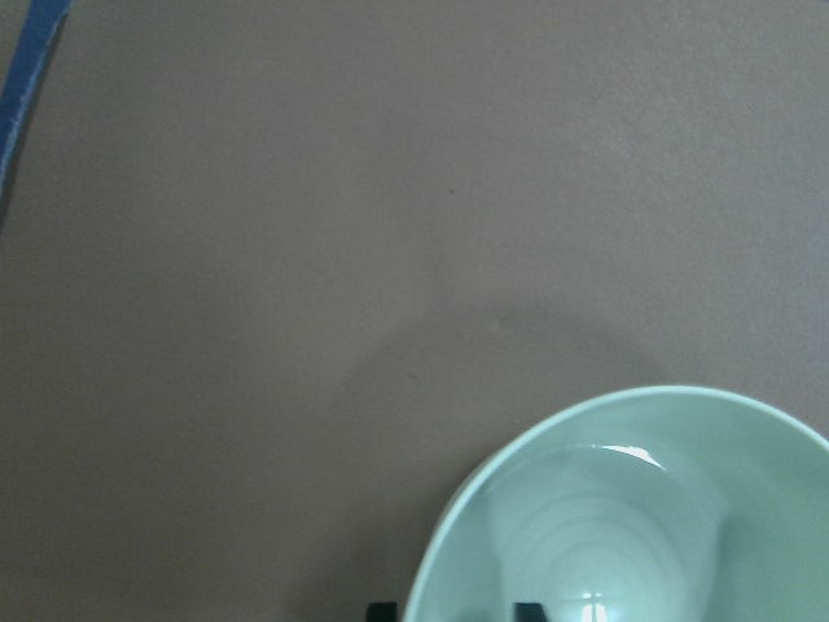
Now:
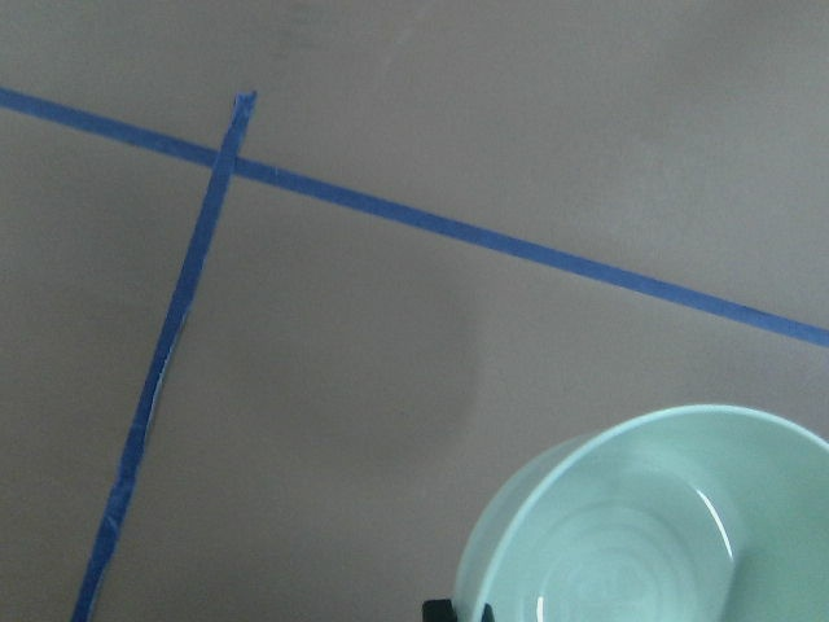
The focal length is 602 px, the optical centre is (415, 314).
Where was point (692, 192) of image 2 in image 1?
out of view
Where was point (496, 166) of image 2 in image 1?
out of view
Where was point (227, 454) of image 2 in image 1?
[145, 270]
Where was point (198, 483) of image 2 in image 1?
[95, 323]
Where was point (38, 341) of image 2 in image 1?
out of view
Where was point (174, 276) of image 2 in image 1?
out of view
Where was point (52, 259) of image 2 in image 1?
out of view
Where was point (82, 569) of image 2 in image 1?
out of view
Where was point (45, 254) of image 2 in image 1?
out of view
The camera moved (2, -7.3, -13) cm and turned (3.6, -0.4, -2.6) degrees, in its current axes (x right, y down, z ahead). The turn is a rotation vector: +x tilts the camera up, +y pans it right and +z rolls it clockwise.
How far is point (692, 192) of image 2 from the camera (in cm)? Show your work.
Match in image 1: out of view, so can't triangulate
Depth ≈ 34.9 cm
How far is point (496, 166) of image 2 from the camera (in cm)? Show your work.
Match in image 1: out of view, so can't triangulate
Depth ≈ 33.4 cm
